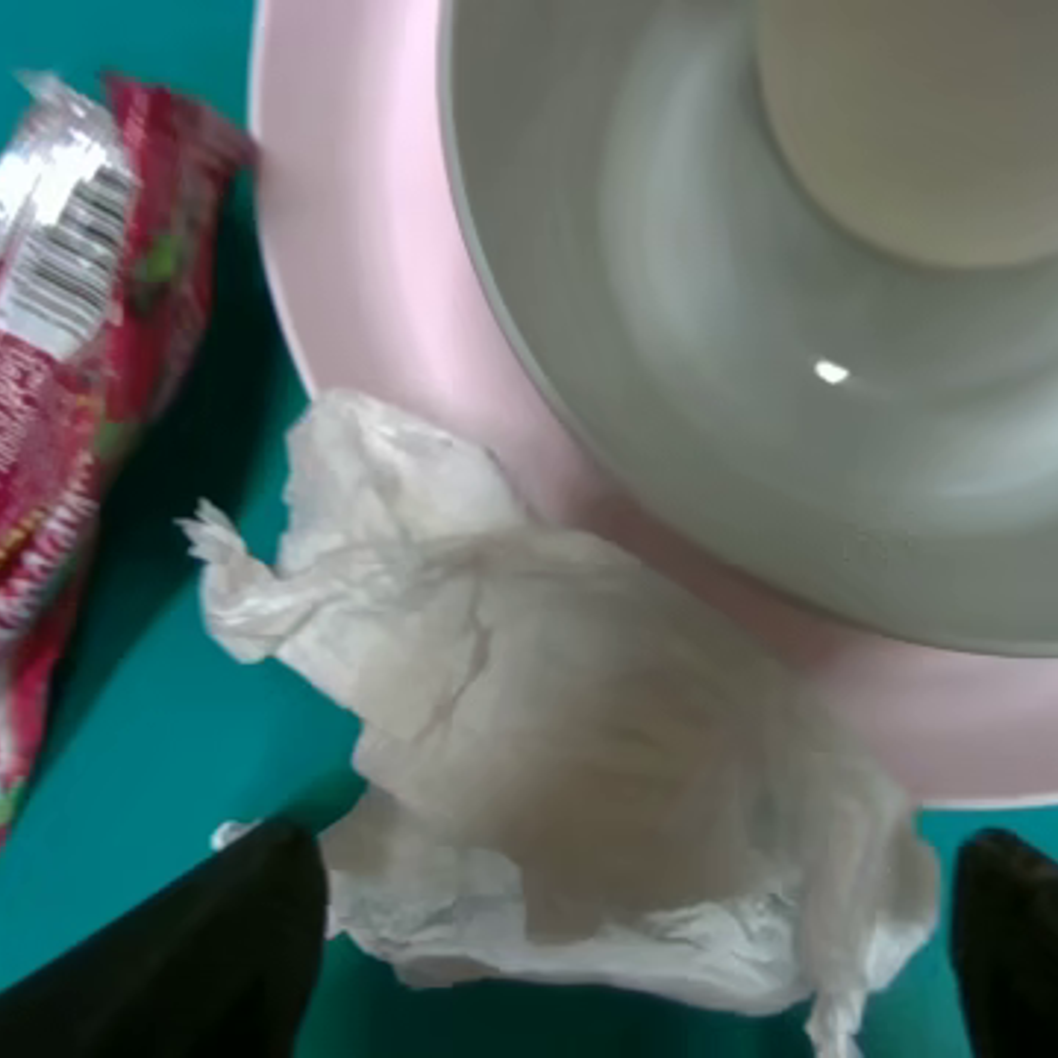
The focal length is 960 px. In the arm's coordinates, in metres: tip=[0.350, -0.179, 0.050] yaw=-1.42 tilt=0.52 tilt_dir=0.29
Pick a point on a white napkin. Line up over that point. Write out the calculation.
White napkin: at (624, 827)
Spot straight below the gripper: (641, 842)
Gap right in the picture: about -0.002 m
Gap up in the picture: about 0.001 m
Picture right, in the arm's axes = (cos(yaw), sin(yaw)) = (cos(-1.42), sin(-1.42)) = (0.150, -0.989)
Picture up, in the arm's axes = (-sin(yaw), cos(yaw)) = (0.989, 0.150)
Move = gap right * picture right + gap up * picture up = -0.002 * (0.150, -0.989) + 0.001 * (0.989, 0.150) = (0.001, 0.002) m
Goal = tip + move = (0.350, -0.179) + (0.001, 0.002) = (0.351, -0.177) m
Distance to move = sqrt(0.001^2 + 0.002^2) = 0.002 m
Already lined up (within 0.02 m)? 0.002 < 0.02, so yes
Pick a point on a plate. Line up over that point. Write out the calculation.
Plate: at (1003, 733)
Spot straight below the gripper: (641, 842)
Gap right in the picture: about 0.047 m
Gap up in the picture: about 0.009 m
Picture right, in the arm's axes = (cos(yaw), sin(yaw)) = (cos(-1.42), sin(-1.42)) = (0.150, -0.989)
Picture up, in the arm's axes = (-sin(yaw), cos(yaw)) = (0.989, 0.150)
Move = gap right * picture right + gap up * picture up = 0.047 * (0.150, -0.989) + 0.009 * (0.989, 0.150) = (0.016, -0.045) m
Goal = tip + move = (0.350, -0.179) + (0.016, -0.045) = (0.366, -0.224) m
Distance to move = sqrt(0.016^2 + (-0.045)^2) = 0.048 m
Already lined up (within 0.02 m)? 0.048 >= 0.02, so no
